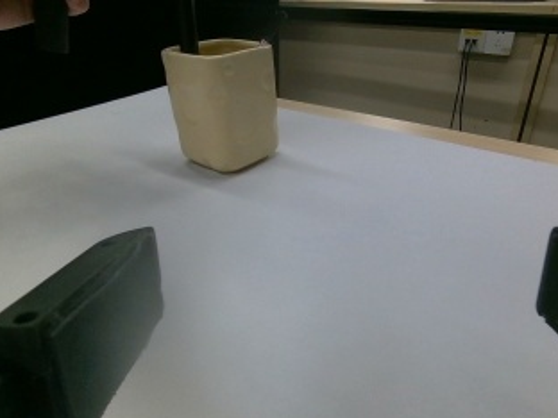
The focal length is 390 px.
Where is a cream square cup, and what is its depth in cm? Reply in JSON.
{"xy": [220, 81], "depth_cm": 32.4}
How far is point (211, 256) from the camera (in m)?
0.268
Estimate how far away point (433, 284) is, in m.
0.238
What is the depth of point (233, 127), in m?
0.350
